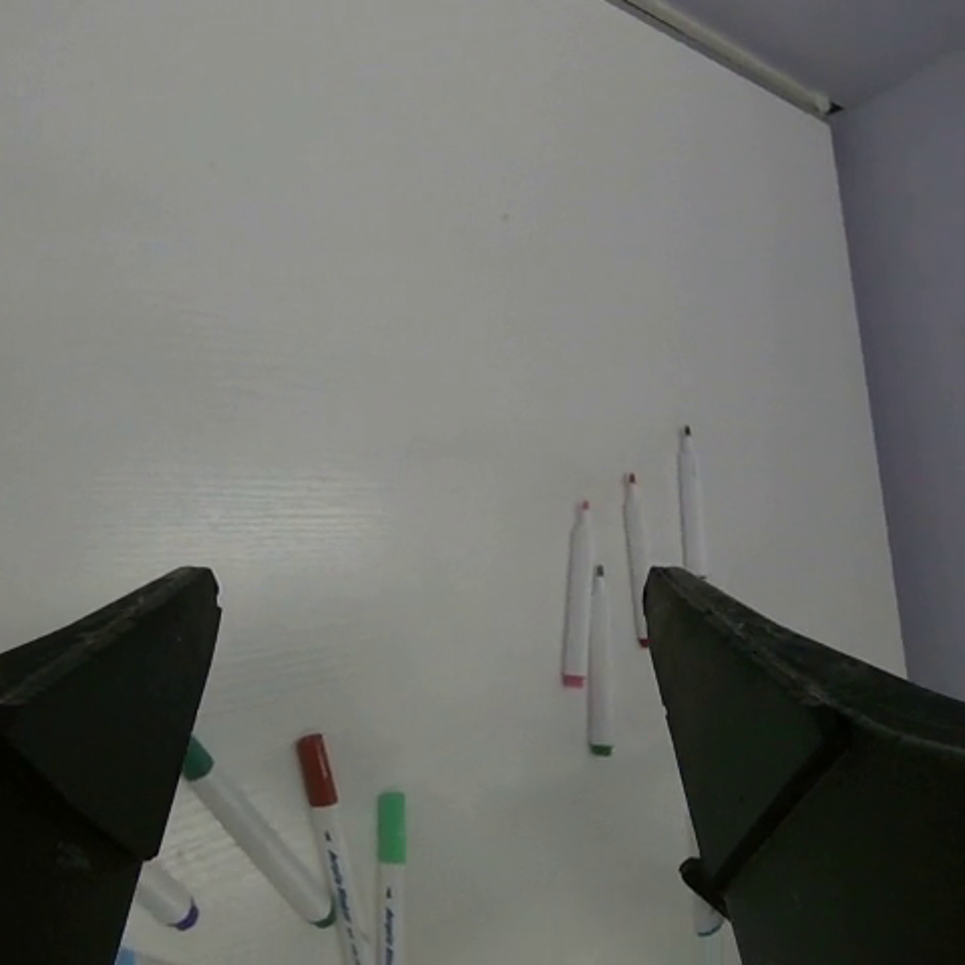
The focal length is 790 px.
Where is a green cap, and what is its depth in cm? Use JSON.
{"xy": [389, 803], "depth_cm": 37.1}
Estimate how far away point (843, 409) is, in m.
0.710
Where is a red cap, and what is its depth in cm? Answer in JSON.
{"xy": [314, 758], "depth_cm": 34.9}
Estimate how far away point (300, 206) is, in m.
0.388
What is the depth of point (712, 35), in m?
0.661
